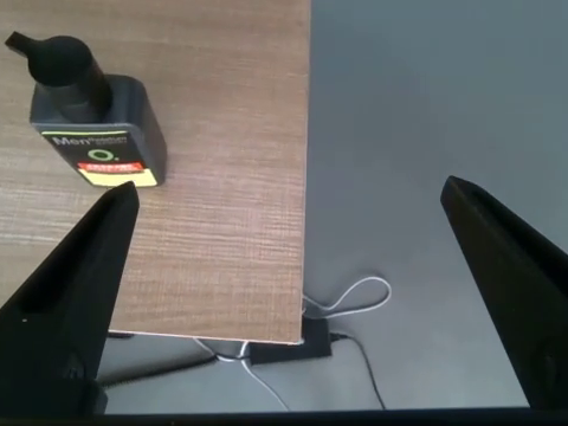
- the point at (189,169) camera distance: 32.5 centimetres
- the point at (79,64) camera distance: 20.1 centimetres
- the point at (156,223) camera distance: 30.6 centimetres
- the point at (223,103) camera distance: 34.9 centimetres
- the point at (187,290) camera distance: 29.4 centimetres
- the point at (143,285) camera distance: 29.0 centimetres
